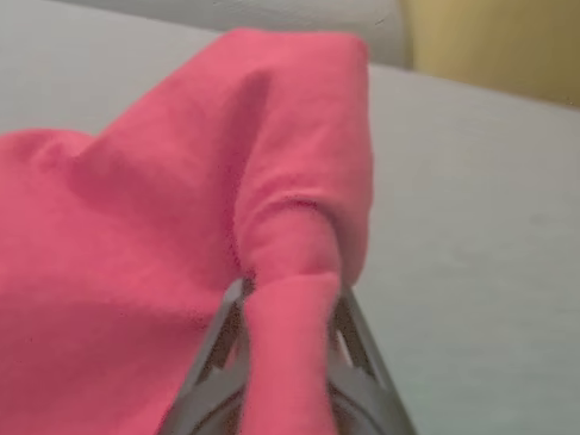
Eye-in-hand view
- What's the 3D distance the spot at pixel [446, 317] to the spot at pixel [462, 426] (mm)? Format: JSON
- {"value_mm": 40}
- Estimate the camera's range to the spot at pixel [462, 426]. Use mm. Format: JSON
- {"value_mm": 165}
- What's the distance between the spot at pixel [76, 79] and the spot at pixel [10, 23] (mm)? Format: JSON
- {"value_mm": 75}
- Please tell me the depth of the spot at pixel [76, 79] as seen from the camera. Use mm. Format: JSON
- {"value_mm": 269}
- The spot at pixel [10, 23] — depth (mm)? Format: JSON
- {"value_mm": 310}
